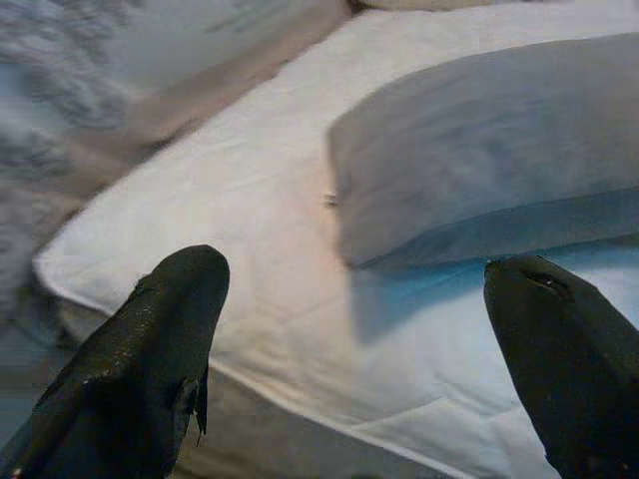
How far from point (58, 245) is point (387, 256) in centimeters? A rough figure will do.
43 centimetres
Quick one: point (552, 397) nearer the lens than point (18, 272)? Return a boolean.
True
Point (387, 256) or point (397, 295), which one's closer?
Point (387, 256)
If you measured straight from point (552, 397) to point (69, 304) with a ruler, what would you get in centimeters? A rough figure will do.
53 centimetres
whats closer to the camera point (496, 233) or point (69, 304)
Point (496, 233)
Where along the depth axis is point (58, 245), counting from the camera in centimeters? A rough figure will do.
50 centimetres
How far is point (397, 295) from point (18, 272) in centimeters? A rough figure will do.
44 centimetres
